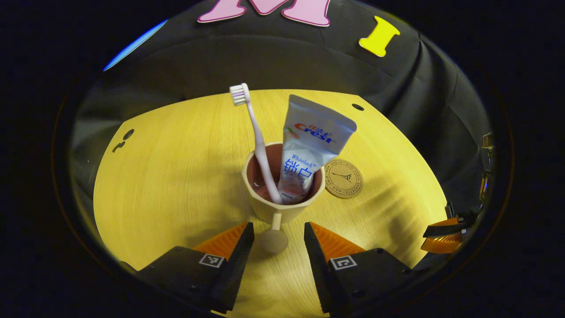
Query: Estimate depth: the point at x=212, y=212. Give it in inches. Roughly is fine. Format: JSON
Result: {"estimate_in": 7}
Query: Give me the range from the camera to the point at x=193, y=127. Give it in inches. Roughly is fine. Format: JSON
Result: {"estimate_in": 11}
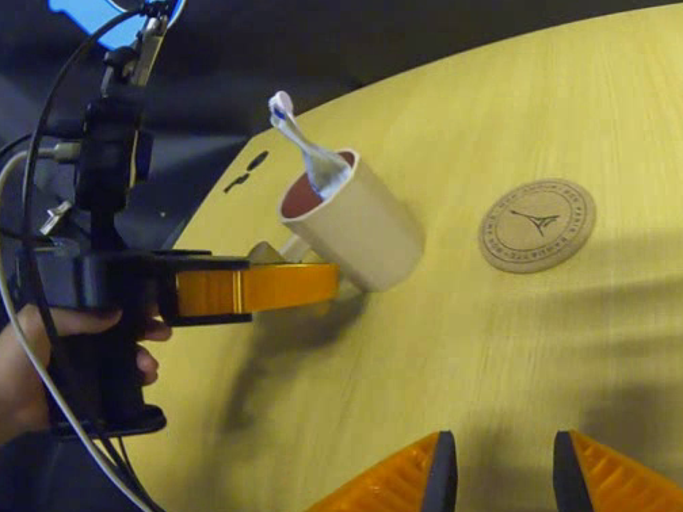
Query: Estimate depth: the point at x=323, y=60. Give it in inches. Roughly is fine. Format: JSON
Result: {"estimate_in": 26}
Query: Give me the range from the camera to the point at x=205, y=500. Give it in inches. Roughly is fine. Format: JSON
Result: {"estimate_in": 13}
